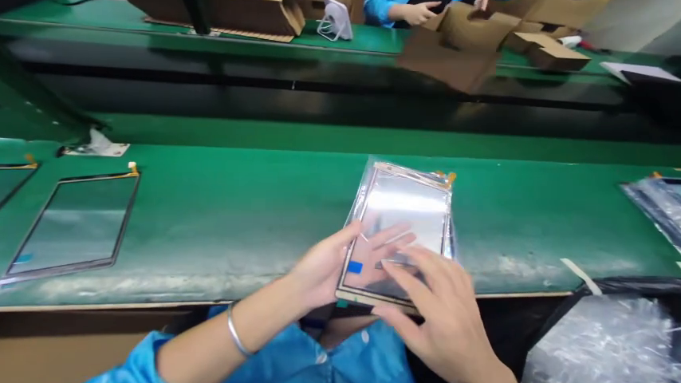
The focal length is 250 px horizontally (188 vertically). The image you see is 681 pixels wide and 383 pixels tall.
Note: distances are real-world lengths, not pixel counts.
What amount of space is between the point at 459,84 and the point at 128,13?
119.0cm

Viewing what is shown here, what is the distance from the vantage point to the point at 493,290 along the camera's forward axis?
1.477 feet

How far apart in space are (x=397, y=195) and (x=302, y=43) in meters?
0.911

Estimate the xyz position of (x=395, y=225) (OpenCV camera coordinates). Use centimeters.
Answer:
(6.6, 5.2, 32.3)

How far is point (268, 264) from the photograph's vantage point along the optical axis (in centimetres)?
39.9

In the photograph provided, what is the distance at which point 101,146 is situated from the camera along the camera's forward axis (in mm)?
446

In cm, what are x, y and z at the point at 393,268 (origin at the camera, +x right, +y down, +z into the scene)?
(5.4, 10.2, 28.6)

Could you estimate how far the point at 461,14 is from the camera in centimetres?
79.5

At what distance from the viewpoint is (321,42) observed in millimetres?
847

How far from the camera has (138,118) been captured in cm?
58.4

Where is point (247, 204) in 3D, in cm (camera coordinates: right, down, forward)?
(-15.9, 2.7, 44.3)

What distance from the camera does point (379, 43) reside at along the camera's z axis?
100.9 cm

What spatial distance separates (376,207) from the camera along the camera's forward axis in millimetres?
318

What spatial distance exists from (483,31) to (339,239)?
1065 mm

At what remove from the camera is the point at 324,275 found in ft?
0.897
